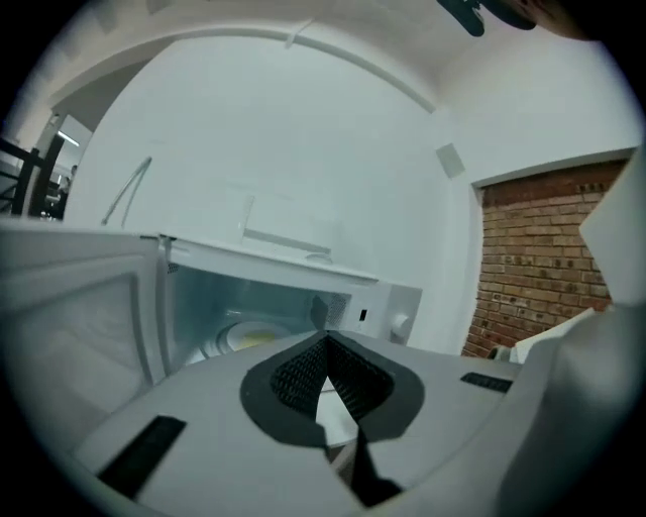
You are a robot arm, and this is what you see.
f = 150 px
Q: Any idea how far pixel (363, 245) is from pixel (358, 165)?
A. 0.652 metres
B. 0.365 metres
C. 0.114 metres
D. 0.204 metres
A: B
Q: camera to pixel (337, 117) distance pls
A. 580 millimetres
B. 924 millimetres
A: A
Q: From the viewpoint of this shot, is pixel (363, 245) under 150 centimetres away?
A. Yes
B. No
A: A
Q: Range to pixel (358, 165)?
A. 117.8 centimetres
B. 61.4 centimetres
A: B
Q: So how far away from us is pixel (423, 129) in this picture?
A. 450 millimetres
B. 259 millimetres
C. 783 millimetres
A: C
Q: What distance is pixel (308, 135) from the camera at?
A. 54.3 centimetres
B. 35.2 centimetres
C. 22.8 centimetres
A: A
